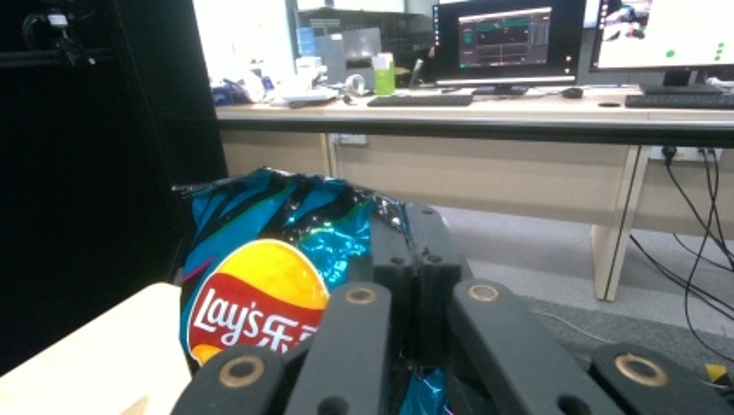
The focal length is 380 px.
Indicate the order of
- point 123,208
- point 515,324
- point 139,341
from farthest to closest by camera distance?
point 123,208
point 139,341
point 515,324

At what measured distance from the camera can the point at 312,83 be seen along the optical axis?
1.956 metres

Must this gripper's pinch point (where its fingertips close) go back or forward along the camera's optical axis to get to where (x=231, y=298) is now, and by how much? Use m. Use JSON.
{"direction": "forward", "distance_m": 0.019}

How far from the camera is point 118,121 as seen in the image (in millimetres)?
1311

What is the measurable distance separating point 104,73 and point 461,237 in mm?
1685

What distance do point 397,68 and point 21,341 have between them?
1.891 meters

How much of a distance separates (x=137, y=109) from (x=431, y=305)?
1545 mm

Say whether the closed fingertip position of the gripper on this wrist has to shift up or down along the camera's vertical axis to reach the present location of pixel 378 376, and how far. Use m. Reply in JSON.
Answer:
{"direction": "down", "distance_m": 0.017}

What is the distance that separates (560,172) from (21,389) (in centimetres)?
148.7

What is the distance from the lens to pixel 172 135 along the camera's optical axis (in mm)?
1379

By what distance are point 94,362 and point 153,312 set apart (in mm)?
107

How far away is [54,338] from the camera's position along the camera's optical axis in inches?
48.30

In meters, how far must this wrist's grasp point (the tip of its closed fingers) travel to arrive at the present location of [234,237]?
0.067

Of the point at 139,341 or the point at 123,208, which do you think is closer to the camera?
the point at 139,341

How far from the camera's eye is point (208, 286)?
0.138 m

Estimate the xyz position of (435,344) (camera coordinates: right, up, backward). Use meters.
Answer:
(0.015, -0.030, -0.082)

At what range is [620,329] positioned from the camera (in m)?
1.348

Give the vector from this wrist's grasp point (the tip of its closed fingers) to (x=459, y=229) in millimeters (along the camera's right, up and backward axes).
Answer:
(505, -110, -1981)

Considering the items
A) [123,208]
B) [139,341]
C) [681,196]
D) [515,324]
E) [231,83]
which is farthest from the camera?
[231,83]

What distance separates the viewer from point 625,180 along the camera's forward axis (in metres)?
1.272

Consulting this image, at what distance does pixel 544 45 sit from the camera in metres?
1.518

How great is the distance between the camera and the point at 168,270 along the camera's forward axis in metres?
1.565

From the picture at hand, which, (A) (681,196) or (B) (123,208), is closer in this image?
(A) (681,196)

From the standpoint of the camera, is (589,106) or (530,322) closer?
(530,322)

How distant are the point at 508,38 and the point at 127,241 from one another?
170.9 cm

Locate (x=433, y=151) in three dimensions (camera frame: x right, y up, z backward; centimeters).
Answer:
(26.7, 22.8, -151.1)

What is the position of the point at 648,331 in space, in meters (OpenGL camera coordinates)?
(0.998, -0.437, -1.325)
